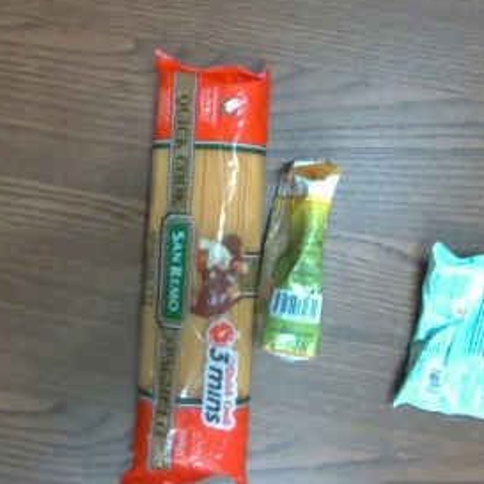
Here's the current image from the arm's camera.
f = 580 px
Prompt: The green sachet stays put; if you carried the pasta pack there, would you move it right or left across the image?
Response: Right.

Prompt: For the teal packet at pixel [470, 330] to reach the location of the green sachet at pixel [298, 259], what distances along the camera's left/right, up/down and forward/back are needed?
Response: 13.0 cm to the left; 5.6 cm up; 3.3 cm back.

